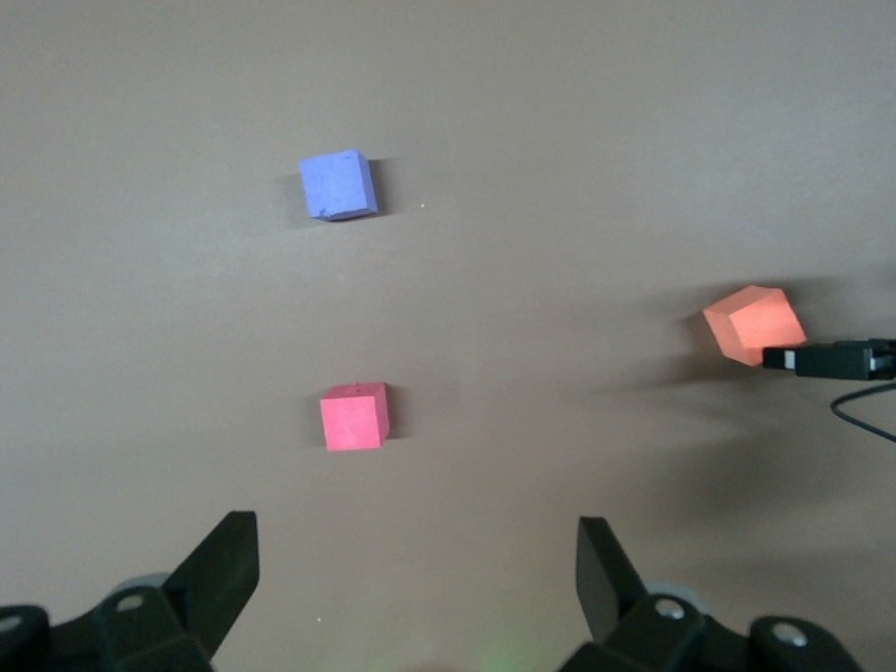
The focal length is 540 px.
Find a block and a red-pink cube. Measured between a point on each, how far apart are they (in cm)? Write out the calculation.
Block: at (751, 321), depth ≈ 54.6 cm
Red-pink cube: at (353, 409), depth ≈ 58.3 cm
Offset across the image ≈ 41.9 cm
Depth offset = 58.3 - 54.6 = 3.7 cm
Straight-line distance = √(offset across the image² + depth offset²) = √(41.9² + 3.7²) = 42.1 cm
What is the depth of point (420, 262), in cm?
61.3
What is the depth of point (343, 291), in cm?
62.2
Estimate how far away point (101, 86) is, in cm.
60.0
